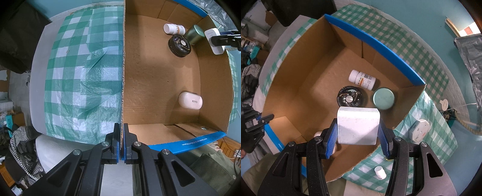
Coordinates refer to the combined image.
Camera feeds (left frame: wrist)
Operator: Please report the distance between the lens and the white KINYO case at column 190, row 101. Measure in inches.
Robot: 6.3 inches
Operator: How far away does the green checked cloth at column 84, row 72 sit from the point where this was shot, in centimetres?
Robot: 18.6 centimetres
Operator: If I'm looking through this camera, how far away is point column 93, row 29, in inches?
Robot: 7.0 inches
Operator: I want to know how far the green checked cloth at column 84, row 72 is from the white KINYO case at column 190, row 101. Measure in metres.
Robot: 0.243 metres
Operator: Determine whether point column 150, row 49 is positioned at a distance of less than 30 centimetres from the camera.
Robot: yes
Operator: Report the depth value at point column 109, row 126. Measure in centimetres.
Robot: 19.4 centimetres
